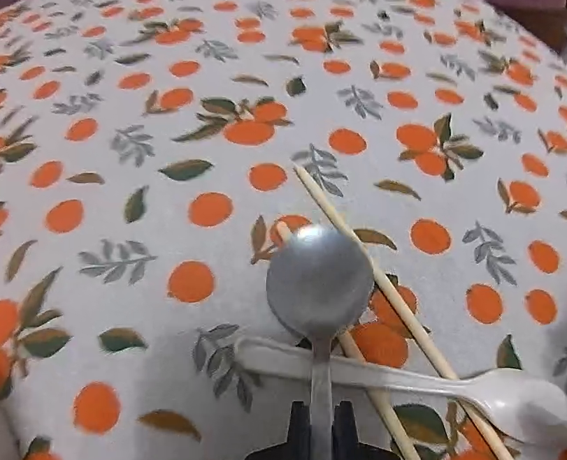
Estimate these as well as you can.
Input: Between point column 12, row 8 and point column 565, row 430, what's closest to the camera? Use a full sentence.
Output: Of point column 565, row 430 and point column 12, row 8, the one nearer the lens is point column 565, row 430.
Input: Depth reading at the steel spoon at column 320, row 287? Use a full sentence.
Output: Measured from the camera, the steel spoon at column 320, row 287 is 16.6 centimeters away.
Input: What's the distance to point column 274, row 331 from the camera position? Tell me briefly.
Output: Point column 274, row 331 sits 17.3 centimeters from the camera.
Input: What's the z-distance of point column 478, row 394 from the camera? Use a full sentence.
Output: The distance from the camera to point column 478, row 394 is 15.4 centimeters.
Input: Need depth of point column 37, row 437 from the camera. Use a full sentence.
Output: The distance from the camera to point column 37, row 437 comes out to 14.0 centimeters.
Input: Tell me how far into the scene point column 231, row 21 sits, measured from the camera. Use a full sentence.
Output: Seen from the camera, point column 231, row 21 lies at a depth of 33.0 centimeters.
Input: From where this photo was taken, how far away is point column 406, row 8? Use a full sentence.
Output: Along the camera's viewing axis, point column 406, row 8 is 37.1 centimeters out.
